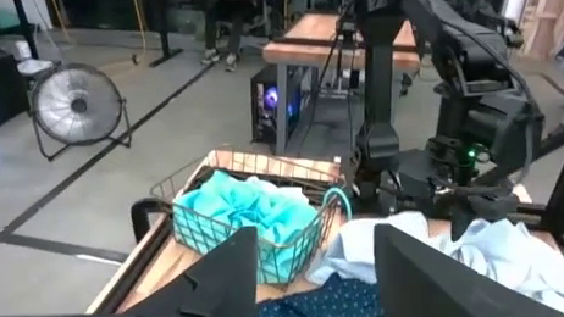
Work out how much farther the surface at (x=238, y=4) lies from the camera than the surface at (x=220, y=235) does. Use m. 3.97 m
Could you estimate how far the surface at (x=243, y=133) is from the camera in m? 3.18 m
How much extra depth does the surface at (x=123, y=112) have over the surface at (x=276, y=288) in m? 2.51 m
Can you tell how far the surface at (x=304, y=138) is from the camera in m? 2.77 m
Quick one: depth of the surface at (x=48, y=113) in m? 2.71 m
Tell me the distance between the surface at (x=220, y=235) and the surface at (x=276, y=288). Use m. 0.13 m
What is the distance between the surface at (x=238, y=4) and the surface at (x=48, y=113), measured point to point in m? 2.65 m
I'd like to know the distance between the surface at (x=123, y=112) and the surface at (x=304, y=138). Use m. 1.48 m
